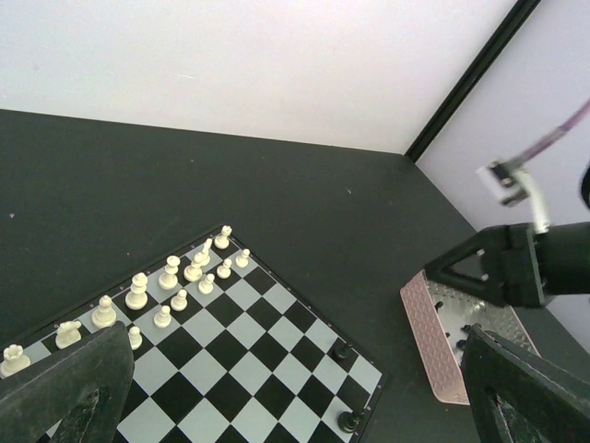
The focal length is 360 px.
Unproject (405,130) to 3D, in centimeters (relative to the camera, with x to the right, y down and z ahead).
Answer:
(27.5, -23.7, 91.0)

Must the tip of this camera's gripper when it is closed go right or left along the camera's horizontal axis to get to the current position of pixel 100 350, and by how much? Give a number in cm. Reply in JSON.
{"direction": "left", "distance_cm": 4.5}

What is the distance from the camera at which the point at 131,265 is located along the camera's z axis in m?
0.389

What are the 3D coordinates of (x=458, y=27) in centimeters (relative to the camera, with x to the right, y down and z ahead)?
(33.2, -40.3, 73.1)

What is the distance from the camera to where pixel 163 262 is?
399 millimetres

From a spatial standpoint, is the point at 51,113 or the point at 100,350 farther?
the point at 51,113

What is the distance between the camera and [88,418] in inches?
3.18

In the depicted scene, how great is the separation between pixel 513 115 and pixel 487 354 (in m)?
0.863

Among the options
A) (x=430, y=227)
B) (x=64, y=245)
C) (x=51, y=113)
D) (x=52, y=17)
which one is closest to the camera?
(x=64, y=245)

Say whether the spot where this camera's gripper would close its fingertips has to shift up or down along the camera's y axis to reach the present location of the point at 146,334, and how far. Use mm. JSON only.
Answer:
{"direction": "down", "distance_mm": 68}

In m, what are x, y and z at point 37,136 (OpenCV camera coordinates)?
(-0.339, -0.115, 0.467)

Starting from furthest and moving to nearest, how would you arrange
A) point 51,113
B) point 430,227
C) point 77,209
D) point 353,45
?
point 430,227 > point 353,45 > point 51,113 > point 77,209

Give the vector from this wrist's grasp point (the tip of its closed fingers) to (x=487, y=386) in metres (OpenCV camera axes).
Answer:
(0.044, 0.004, -0.013)

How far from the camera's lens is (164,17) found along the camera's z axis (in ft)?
1.625

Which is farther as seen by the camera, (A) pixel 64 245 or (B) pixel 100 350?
(A) pixel 64 245

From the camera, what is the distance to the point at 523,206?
2.537ft

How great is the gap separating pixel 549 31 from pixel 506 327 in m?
0.601

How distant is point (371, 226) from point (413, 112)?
0.389 meters

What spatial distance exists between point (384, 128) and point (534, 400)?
0.866 meters

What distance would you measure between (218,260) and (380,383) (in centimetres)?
22.9

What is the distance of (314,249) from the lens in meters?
0.533

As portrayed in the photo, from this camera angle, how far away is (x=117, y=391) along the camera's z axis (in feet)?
0.290

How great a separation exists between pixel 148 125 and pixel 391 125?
21.73 inches

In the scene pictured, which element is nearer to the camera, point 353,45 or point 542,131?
point 353,45

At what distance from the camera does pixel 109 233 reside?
0.406 meters

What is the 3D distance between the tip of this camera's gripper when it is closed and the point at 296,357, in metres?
0.303

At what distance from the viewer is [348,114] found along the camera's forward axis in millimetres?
786
